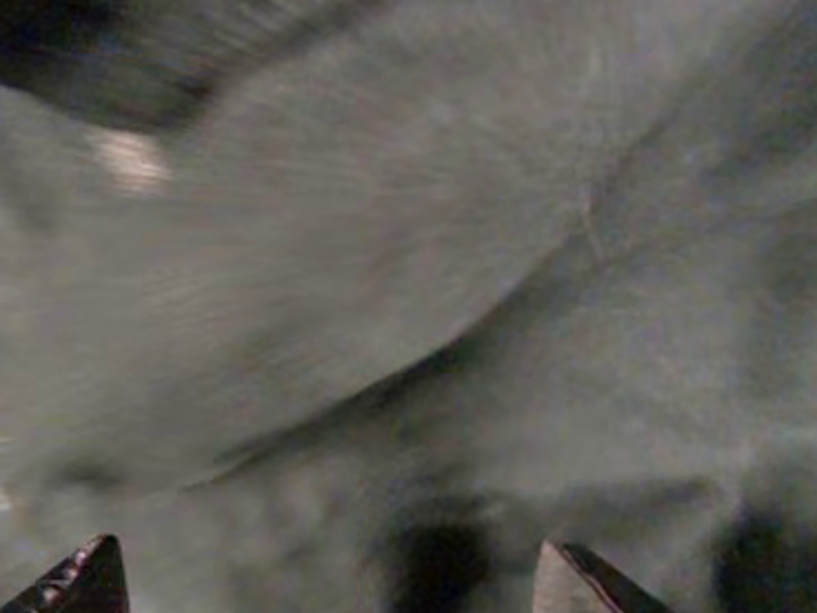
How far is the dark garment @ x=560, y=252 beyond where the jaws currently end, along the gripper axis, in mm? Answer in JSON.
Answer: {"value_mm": 43}
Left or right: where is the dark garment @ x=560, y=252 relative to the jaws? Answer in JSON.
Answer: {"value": "right"}
